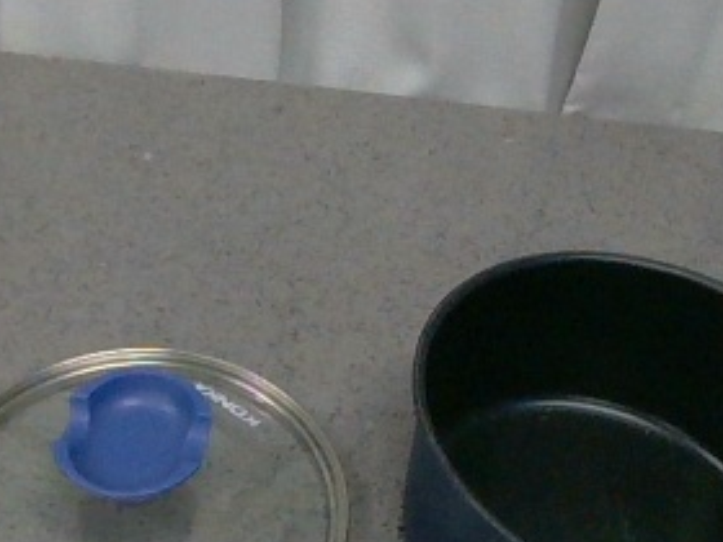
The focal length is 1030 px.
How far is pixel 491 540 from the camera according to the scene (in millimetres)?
338

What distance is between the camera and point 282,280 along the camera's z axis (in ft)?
1.79

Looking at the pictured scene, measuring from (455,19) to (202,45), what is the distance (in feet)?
0.57

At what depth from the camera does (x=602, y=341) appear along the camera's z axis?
460 millimetres

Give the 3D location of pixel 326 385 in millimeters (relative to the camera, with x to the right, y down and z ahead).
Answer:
(-17, 53, 489)

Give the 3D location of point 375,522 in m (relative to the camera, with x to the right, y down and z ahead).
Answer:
(0.005, 0.101, 0.431)

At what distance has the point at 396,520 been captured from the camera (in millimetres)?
433

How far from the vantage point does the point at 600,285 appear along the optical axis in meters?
0.44

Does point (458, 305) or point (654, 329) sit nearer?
point (458, 305)

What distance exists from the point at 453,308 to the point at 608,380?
0.11 m

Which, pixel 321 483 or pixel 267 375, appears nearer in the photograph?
pixel 321 483

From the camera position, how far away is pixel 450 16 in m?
0.67

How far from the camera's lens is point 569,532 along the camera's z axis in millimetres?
432

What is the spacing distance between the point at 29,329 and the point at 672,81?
1.461ft

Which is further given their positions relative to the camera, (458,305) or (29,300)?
(29,300)

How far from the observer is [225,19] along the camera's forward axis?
2.226 ft

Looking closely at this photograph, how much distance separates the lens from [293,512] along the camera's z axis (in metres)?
0.43

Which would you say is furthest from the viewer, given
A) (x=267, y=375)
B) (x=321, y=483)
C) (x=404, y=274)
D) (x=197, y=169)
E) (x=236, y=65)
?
(x=236, y=65)

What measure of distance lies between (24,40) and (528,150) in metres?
0.36

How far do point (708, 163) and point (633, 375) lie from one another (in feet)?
0.87

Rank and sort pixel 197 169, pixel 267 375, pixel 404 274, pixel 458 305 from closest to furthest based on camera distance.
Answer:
pixel 458 305 → pixel 267 375 → pixel 404 274 → pixel 197 169

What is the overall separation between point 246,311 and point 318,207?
0.10 metres

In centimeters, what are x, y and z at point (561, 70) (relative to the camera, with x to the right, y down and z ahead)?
(13.5, -13.6, 69.7)
